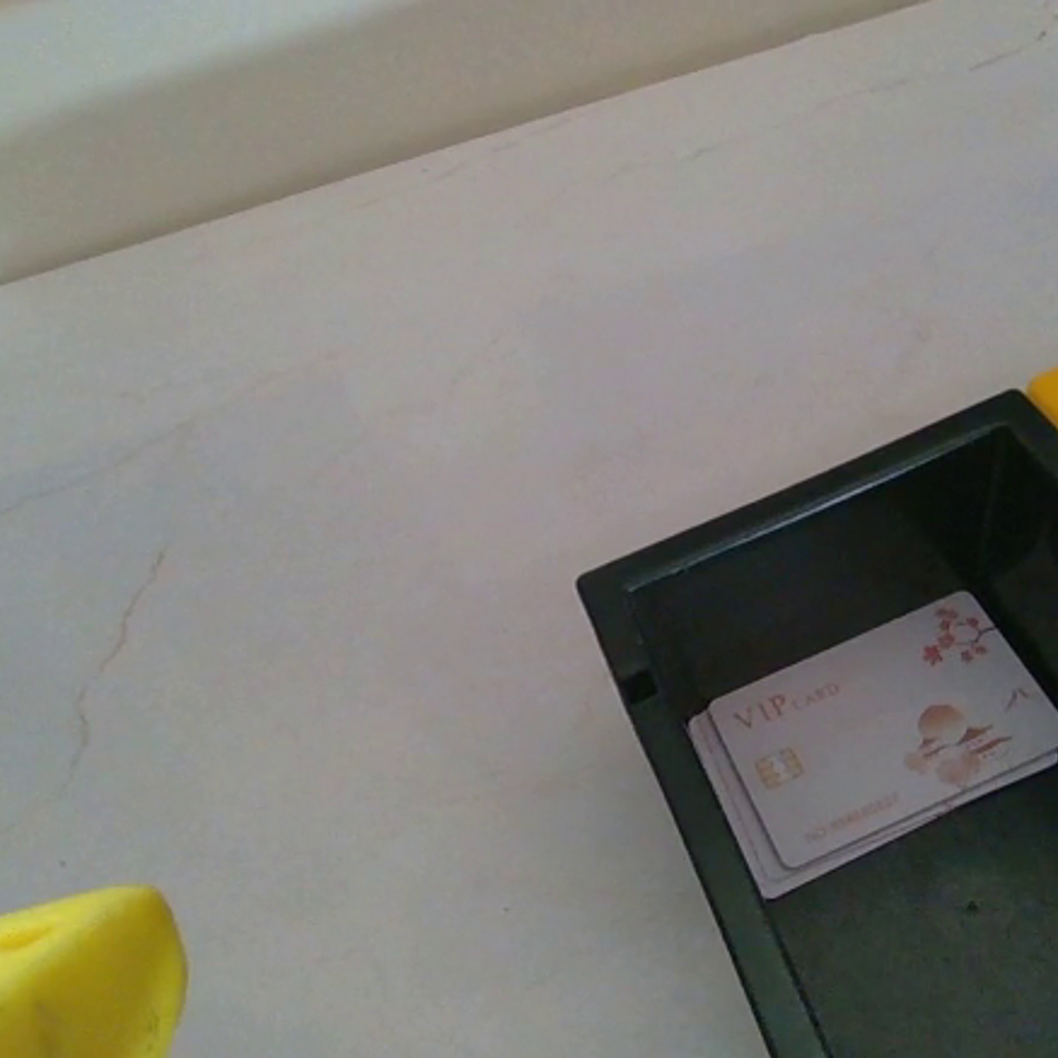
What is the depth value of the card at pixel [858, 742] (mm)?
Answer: 263 mm.
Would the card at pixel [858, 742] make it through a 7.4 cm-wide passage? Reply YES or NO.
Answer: YES.
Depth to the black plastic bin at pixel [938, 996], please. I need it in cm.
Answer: 23.1 cm.
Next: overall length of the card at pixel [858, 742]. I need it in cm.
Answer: 8.5 cm.
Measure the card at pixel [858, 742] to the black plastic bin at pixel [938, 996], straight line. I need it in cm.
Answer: 6.6 cm.
